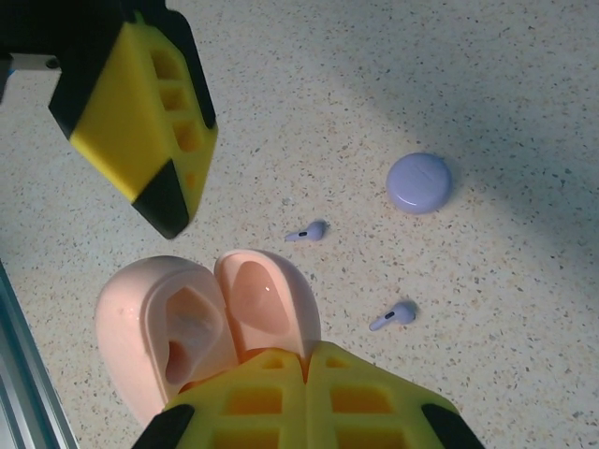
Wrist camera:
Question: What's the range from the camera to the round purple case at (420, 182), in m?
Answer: The round purple case at (420, 182) sits about 0.277 metres away.

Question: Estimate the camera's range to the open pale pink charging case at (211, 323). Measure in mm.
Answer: The depth is 83 millimetres.

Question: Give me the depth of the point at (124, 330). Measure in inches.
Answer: About 2.8 inches.

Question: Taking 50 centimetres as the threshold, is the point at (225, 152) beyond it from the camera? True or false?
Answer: False

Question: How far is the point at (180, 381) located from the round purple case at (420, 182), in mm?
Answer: 242 millimetres or so.

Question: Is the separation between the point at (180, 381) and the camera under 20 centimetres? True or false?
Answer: True

